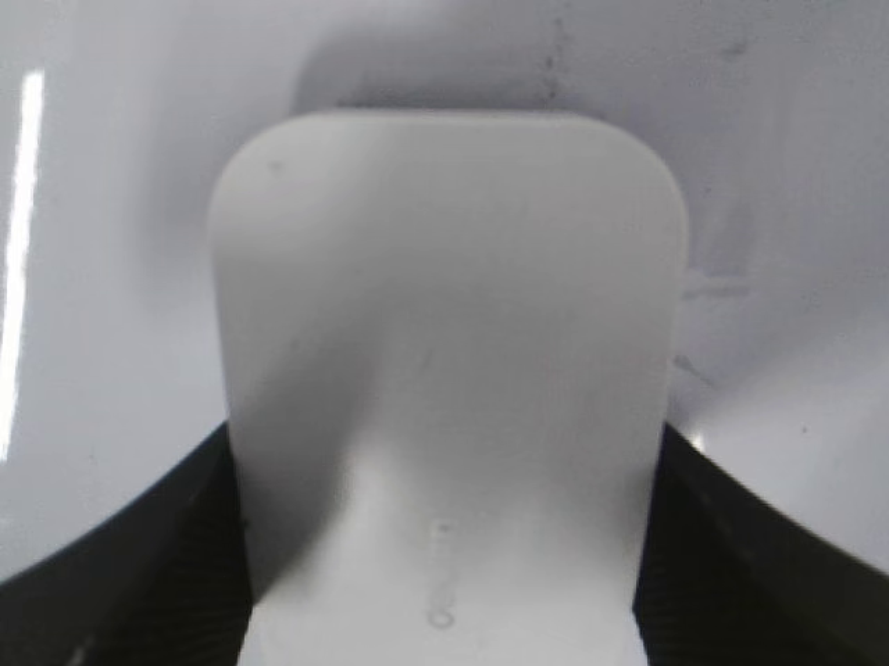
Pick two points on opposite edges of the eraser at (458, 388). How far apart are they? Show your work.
Physical span ≈ 6.1 cm
Edges: (225, 388), (666, 388)
Span in pixels = 666 − 225 = 441 px
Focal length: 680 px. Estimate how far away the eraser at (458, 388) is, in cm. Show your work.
Depth = focal length × physical span ÷ span in pixels = 680 × 6.1 ÷ 441 = 9.4 cm
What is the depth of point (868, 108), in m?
0.107
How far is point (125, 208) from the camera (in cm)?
12.3
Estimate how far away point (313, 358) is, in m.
0.094
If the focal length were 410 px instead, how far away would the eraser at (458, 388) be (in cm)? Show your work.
Depth = focal length × physical span ÷ span in pixels = 410 × 6.1 ÷ 441 = 5.7 cm
